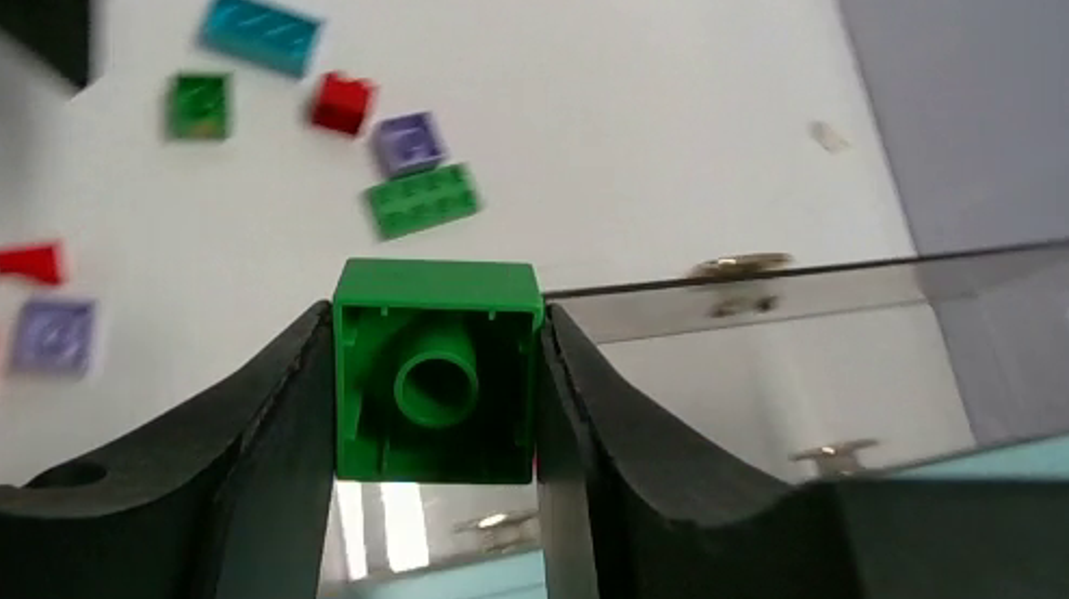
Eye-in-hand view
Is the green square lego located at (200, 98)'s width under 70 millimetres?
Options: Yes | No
Yes
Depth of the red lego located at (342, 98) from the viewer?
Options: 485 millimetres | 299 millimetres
485 millimetres
